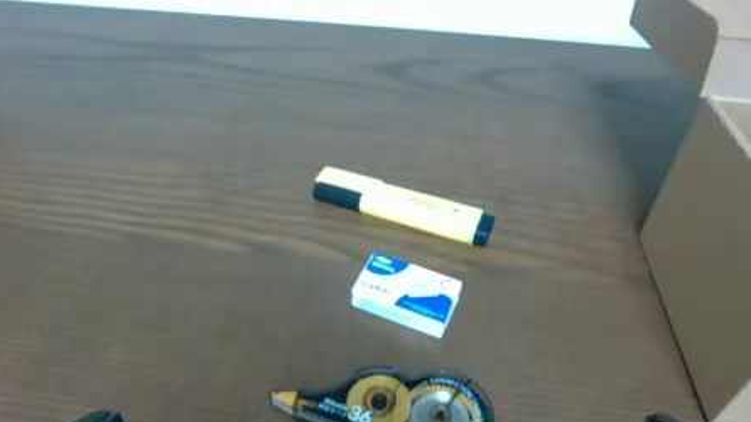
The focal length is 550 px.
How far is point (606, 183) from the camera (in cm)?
39.3
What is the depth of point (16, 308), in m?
0.288
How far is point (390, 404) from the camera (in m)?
0.244
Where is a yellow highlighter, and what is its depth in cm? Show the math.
Pixel: (458, 221)
Edges: (316, 180), (490, 231)
Size in the image = √((490 - 316)² + (231 - 180)²) = 181 px
Actual size ≈ 11.4 cm
Distance from the camera = focal length × actual size / size in the image = 550 × 11.4 / 181 = 34.6 cm
